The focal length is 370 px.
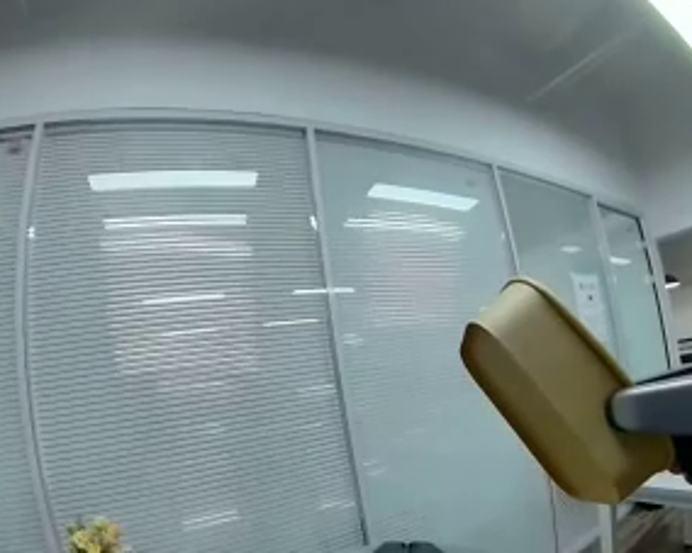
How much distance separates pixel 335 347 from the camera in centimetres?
137.0

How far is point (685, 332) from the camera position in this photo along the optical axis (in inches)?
107.38

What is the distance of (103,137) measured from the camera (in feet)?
4.311

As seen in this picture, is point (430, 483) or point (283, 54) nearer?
point (430, 483)

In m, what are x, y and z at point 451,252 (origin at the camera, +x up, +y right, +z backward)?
(0.126, 0.497, -1.719)

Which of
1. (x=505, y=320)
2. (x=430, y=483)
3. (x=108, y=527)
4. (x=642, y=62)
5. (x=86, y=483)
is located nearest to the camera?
(x=505, y=320)

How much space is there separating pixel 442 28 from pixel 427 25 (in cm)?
13.0

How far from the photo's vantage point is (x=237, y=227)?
4.575 ft

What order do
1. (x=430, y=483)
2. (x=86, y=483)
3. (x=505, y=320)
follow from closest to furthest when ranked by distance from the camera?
(x=505, y=320) < (x=86, y=483) < (x=430, y=483)

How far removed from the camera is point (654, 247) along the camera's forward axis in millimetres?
2653

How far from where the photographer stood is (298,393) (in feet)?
4.164

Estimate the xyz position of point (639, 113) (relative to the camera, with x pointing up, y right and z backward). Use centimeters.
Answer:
(173.3, 268.9, -286.3)

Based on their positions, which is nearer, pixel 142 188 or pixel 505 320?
pixel 505 320

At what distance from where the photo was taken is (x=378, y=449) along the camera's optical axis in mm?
1289

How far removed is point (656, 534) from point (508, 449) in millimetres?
1177

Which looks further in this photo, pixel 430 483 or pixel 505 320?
pixel 430 483

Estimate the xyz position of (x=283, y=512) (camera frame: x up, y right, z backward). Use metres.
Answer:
(-0.799, -0.240, -1.101)

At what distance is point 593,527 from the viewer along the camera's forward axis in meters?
1.521

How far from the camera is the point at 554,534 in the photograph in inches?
56.21

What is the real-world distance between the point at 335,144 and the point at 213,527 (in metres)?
1.583

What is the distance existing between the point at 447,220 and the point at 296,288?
32.72 inches

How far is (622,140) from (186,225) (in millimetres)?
3841

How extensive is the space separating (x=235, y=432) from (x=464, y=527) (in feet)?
3.477
